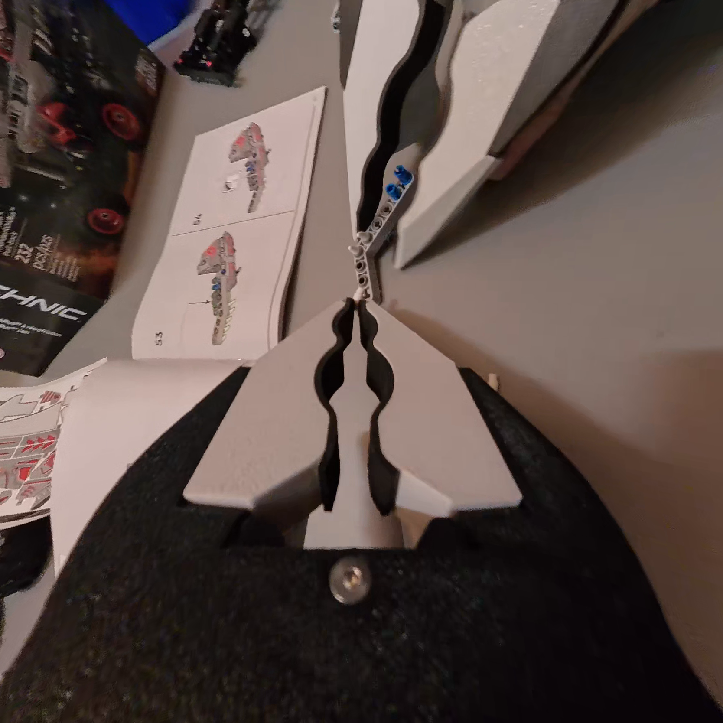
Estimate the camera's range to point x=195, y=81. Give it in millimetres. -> Approx. 304 millimetres.
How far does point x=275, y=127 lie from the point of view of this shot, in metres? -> Approx. 0.240 metres.
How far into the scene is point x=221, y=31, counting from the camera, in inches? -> Approx. 10.4 inches.
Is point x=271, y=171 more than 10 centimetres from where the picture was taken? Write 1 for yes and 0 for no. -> 1
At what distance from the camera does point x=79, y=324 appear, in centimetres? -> Approx. 27.6 centimetres.
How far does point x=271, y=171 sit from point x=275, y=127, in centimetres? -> Approx. 4.0 centimetres.
